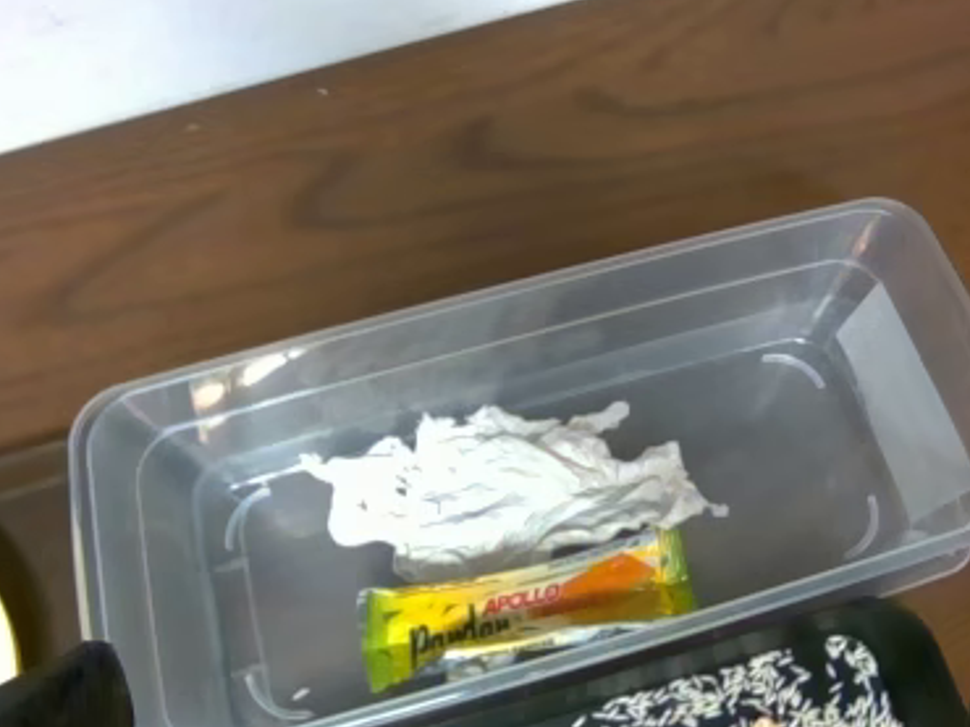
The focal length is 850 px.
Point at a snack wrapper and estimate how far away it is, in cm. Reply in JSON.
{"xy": [436, 625], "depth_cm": 33.8}
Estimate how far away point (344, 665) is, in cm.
35.6
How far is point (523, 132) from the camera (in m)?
0.468
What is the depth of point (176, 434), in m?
0.323
